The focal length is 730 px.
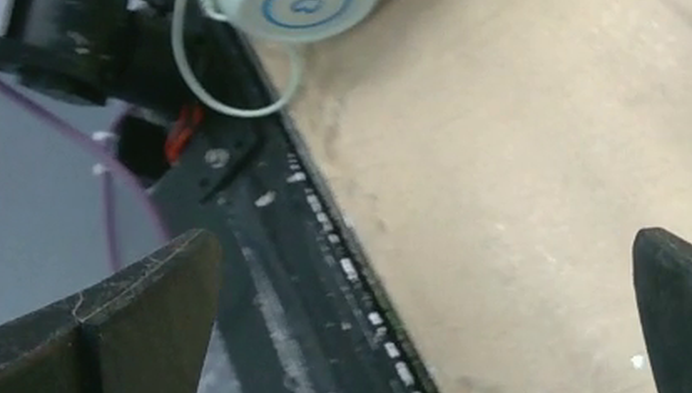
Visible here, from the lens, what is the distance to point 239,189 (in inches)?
19.83

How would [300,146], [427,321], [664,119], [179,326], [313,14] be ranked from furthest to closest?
[300,146] → [313,14] → [427,321] → [664,119] → [179,326]

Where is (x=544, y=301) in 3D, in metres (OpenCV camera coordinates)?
(0.097, 0.052, 0.349)

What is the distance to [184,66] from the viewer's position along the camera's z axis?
0.52 metres

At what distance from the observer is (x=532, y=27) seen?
1.237ft

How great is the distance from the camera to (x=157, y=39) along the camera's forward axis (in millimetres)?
510

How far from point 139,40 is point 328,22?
134 millimetres

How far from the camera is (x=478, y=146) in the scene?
1.273ft

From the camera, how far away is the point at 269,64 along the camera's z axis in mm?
512

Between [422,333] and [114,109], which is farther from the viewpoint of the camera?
[114,109]

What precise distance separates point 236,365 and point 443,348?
0.15 m

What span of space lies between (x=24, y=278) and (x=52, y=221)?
0.06m

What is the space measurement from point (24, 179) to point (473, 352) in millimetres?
495

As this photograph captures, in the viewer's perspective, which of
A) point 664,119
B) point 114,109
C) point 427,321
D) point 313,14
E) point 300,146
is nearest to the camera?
point 664,119

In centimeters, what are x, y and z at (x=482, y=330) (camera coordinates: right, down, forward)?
(7.0, 6.8, 36.9)

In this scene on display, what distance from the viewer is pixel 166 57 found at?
1.684ft

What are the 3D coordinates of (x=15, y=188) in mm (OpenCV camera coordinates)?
(-301, -9, 707)

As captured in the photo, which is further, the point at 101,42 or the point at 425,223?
the point at 101,42

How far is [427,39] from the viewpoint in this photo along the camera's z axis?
16.67 inches

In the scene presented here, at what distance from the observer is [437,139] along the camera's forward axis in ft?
1.33

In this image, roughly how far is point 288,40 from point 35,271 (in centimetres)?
34.2

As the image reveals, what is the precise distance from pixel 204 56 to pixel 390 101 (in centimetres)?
16.7

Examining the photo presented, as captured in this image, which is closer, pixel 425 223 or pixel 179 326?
pixel 179 326
